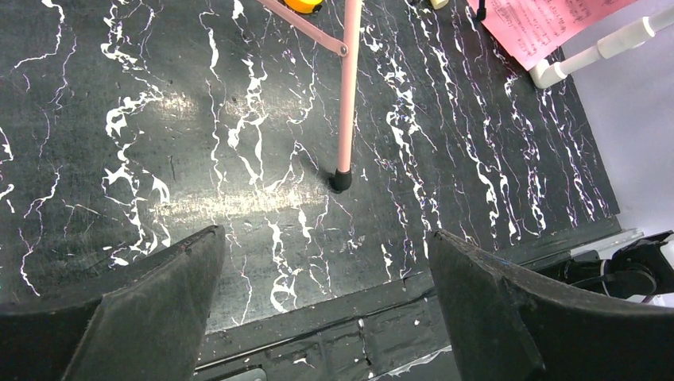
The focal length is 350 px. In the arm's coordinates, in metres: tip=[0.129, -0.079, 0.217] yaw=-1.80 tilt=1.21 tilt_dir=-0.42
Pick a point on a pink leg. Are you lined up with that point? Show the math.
Pink leg: at (350, 99)
Where the gripper would land if lowered vertically: (228, 267)
Error right in the image ≈ 0.080 m
Error up in the image ≈ 0.153 m
Image right, in the arm's axes = (cos(yaw), sin(yaw)) = (cos(-1.80), sin(-1.80)) = (-0.227, -0.974)
Image up, in the arm's axes = (-sin(yaw), cos(yaw)) = (0.974, -0.227)
Move = error right × image right + error up × image up = 0.080 × (-0.227, -0.974) + 0.153 × (0.974, -0.227) = (0.131, -0.113) m
Target = tip + move = (0.129, -0.079) + (0.131, -0.113) = (0.260, -0.192) m
Length of the move = √(0.131² + (-0.113)²) = 0.173 m
Lined up (within 0.02 m)? 0.173 ≥ 0.02, so no
